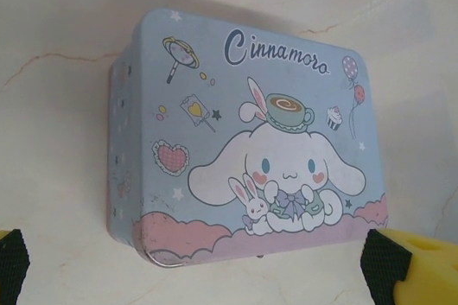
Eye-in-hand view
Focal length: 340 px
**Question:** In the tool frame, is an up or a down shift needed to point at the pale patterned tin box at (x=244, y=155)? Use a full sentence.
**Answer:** In the gripper's frame, the vertical direction toward the pale patterned tin box at (x=244, y=155) is down.

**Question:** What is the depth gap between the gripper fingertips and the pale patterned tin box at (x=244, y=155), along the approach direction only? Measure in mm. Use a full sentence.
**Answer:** The pale patterned tin box at (x=244, y=155) lies ahead of the gripper tips, along the gripper axis, by 88 mm.

